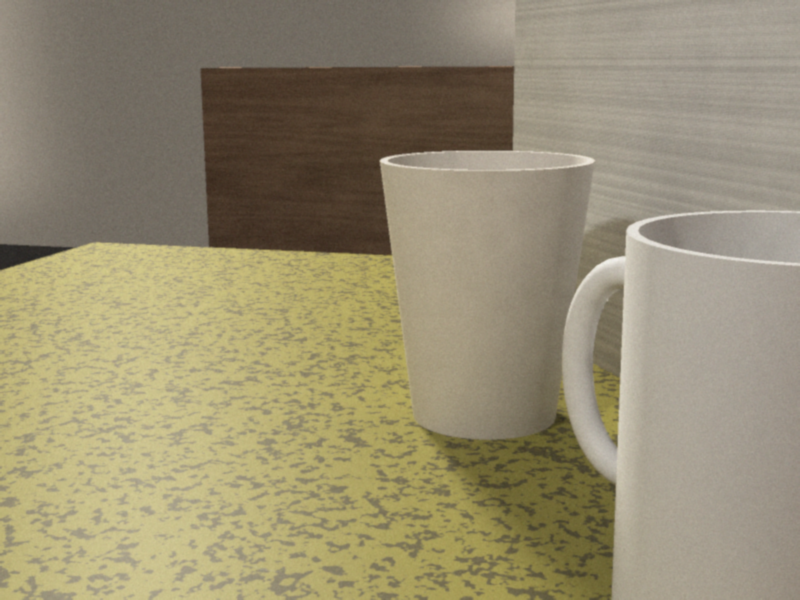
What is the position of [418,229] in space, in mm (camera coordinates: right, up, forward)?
(7, 28, 424)

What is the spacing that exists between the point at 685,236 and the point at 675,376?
0.07 meters

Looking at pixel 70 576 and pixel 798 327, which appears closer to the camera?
pixel 798 327

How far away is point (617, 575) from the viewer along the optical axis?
299 millimetres

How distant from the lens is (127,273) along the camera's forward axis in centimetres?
79.4

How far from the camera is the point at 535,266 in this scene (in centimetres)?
42.1

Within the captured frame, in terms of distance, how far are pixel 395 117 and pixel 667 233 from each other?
0.80 metres

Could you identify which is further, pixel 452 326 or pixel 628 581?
pixel 452 326

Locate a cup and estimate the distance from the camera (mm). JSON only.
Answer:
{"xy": [485, 282], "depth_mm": 419}

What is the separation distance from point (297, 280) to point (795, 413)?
1.793 ft

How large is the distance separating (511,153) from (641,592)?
9.85 inches

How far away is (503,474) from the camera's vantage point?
0.41m

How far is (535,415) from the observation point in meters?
0.45

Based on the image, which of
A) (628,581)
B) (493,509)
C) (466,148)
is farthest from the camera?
(466,148)

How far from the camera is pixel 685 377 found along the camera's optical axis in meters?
0.26

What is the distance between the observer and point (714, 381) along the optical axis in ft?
0.83

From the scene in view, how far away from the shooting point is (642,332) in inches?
10.71

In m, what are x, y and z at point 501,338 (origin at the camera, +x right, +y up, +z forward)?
(0.041, -0.015, 0.427)
